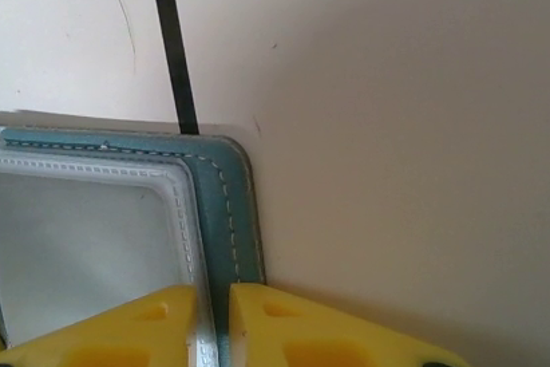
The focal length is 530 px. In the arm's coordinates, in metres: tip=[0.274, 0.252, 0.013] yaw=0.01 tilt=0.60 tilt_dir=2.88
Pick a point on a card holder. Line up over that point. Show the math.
Card holder: at (226, 190)
Where the gripper would land: (218, 312)
Error right in the picture ≈ 0.002 m
Error up in the picture ≈ 0.024 m
Picture right, in the arm's axes = (cos(yaw), sin(yaw)) = (cos(0.01), sin(0.01)) = (1.000, 0.010)
Picture up, in the arm's axes = (-sin(yaw), cos(yaw)) = (-0.010, 1.000)
Move = error right × picture right + error up × picture up = 0.002 × (1.000, 0.010) + 0.024 × (-0.010, 1.000) = (0.002, 0.024) m
Target = tip + move = (0.274, 0.252) + (0.002, 0.024) = (0.276, 0.276) m
Length of the move = √(0.002² + 0.024²) = 0.024 m
Already lined up (within 0.02 m)? 0.024 ≥ 0.02, so no
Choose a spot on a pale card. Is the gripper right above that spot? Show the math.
Pale card: at (79, 253)
Where the gripper would land: (218, 312)
Error right in the picture ≈ -0.028 m
Error up in the picture ≈ 0.006 m
Picture right, in the arm's axes = (cos(yaw), sin(yaw)) = (cos(0.01), sin(0.01)) = (1.000, 0.010)
Picture up, in the arm's axes = (-sin(yaw), cos(yaw)) = (-0.010, 1.000)
Move = error right × picture right + error up × picture up = -0.028 × (1.000, 0.010) + 0.006 × (-0.010, 1.000) = (-0.028, 0.006) m
Target = tip + move = (0.274, 0.252) + (-0.028, 0.006) = (0.246, 0.258) m
Length of the move = √((-0.028)² + 0.006²) = 0.029 m
Lined up (within 0.02 m)? 0.029 ≥ 0.02, so no
